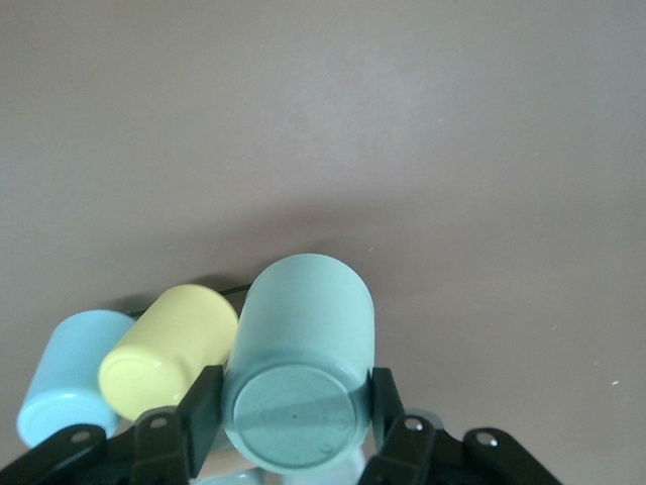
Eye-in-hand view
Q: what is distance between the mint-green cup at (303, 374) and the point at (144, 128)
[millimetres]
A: 318 mm
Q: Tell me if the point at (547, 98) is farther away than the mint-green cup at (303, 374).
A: Yes
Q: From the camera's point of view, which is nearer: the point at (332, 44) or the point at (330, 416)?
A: The point at (330, 416)
